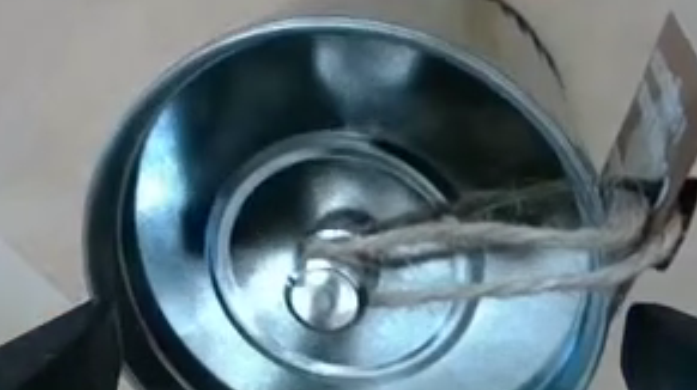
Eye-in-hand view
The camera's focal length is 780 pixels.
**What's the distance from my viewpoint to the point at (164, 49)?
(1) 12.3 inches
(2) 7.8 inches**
(2)

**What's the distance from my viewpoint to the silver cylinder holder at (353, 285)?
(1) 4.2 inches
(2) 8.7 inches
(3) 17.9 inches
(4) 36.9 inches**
(1)

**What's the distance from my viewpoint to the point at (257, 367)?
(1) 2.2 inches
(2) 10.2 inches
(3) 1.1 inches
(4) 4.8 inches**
(4)

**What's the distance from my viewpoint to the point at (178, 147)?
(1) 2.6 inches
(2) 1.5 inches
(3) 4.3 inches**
(3)

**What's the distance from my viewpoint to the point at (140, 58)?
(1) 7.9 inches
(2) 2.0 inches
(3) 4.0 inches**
(1)

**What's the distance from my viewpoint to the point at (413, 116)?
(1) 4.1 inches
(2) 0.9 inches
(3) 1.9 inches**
(1)

